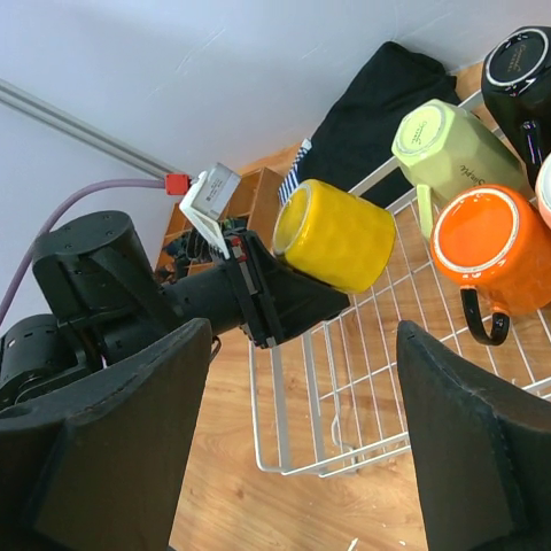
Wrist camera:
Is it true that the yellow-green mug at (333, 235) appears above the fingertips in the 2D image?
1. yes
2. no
1. yes
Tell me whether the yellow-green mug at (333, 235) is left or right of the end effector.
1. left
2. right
2. right
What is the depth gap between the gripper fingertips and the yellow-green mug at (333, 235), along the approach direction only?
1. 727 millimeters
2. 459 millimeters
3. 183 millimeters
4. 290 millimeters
3. 183 millimeters
